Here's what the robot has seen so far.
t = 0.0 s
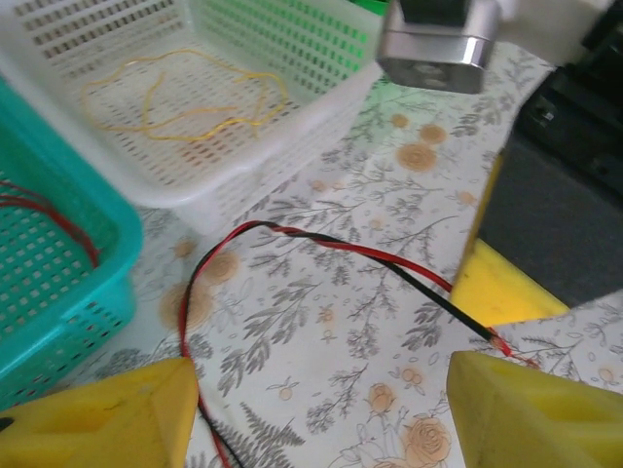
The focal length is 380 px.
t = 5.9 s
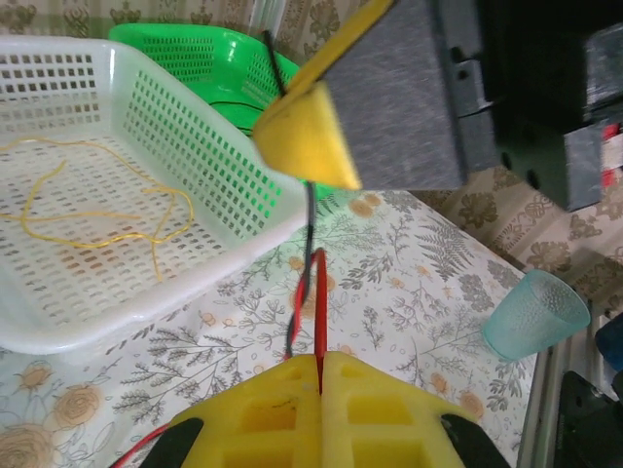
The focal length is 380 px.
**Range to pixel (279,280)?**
42.1 cm

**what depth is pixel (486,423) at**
38.2 cm

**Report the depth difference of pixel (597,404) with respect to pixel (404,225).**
-14.5 cm

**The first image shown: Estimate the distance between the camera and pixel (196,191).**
22.6 cm

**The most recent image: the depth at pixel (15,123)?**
41.1 cm

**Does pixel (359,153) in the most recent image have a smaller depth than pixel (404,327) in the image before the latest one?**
yes

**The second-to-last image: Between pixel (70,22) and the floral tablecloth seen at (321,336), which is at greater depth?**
pixel (70,22)

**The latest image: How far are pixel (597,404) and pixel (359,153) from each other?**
51.2 cm

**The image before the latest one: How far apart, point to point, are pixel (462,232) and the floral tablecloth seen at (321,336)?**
15.7 cm

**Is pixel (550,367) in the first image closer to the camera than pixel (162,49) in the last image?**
yes

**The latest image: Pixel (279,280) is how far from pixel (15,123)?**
33.7 cm

